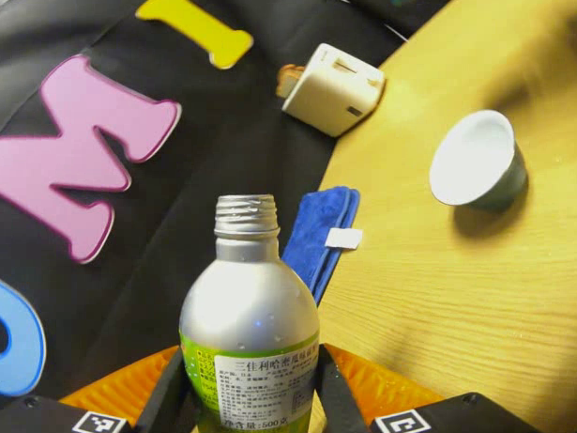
[request] quick q: the spot at 233,348 farther from cam than the spot at 288,60? Reply YES or NO.
[reply] NO
[request] How far away from the viewer does the spot at 184,213 sit (cm)?
[reply] 54.0
[request] Which is farther out, the spot at 67,15 or the spot at 200,338?
[reply] spot at 67,15
[request] distance the spot at 163,230 and the spot at 184,213
I need it in cm.
[reply] 5.3
[request] The spot at 163,230 — depth (cm)?
[reply] 51.7
[request] distance from camera to the spot at 54,295 (cm)?
[reply] 39.9
